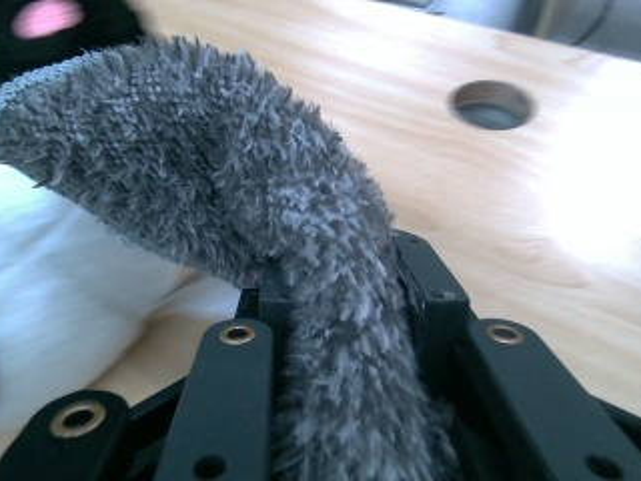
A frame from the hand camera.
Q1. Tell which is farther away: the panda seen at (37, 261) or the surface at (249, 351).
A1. the panda seen at (37, 261)

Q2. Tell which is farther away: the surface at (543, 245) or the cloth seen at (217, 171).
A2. the surface at (543, 245)

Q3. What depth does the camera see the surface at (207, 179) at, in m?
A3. 0.102 m

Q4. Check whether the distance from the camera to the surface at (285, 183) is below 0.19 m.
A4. yes

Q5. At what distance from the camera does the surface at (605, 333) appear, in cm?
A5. 17.9 cm

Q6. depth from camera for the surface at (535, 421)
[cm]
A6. 5.3 cm

